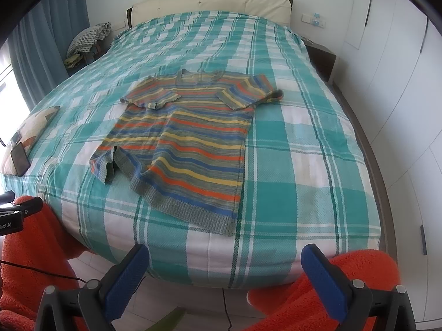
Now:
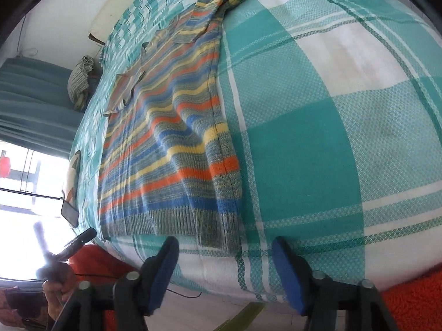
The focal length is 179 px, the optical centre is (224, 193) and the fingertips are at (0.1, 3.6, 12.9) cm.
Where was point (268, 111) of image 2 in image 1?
[269, 178]
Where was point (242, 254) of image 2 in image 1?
[240, 235]
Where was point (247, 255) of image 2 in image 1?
[243, 236]
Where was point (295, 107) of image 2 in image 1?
[281, 181]
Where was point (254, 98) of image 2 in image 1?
[264, 169]
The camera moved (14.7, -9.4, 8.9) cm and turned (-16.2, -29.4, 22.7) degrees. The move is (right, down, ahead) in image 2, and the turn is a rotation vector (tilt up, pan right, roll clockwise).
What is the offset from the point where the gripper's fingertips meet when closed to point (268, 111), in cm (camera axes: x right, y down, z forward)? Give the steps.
Same point in image 1: (269, 178)
Lens distortion: significant, but it mostly cancels in the depth
Without the rotation = (269, 178) rotated by (16.2, 29.4, -22.7) degrees = (375, 62)
Disparity in x = 375 − 268 = 107 px
Pixels from centre = 375 − 224 = 151 px
Depth = (focal length × move right − pixels from centre × move ahead) ÷ disparity = (179 × 14.7 − 151 × 8.9) ÷ 107 = (2631.3 − 1343.9) ÷ 107 = 1287.4 ÷ 107 = 12.0 cm
Right of the camera ≈ 3.3 cm
Down from the camera ≈ -6.1 cm
From the fingertips = (right, down, depth) − fingertips = (3.3, -6.1, 12.0) − (0.1, 3.6, 12.9) = (3.2, -9.7, -0.9) cm
Would the fingertips close on that exact spot? no
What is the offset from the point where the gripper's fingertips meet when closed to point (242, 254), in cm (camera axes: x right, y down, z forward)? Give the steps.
Same point in image 1: (240, 235)
Lens distortion: small
Without the rotation = (240, 235) rotated by (16.2, 29.4, -22.7) degrees = (352, 155)
Disparity in x = 352 − 242 = 110 px
Pixels from centre = 352 − 224 = 128 px
Depth = (focal length × move right − pixels from centre × move ahead) ÷ disparity = (179 × 14.7 − 128 × 8.9) ÷ 110 = (2631.3 − 1139.2) ÷ 110 = 1492.1 ÷ 110 = 13.6 cm
Right of the camera ≈ 1.4 cm
Down from the camera ≈ 4.8 cm
From the fingertips = (right, down, depth) − fingertips = (1.4, 4.8, 13.6) − (0.1, 3.6, 12.9) = (1.3, 1.2, 0.7) cm
Would the fingertips close on that exact spot? maybe
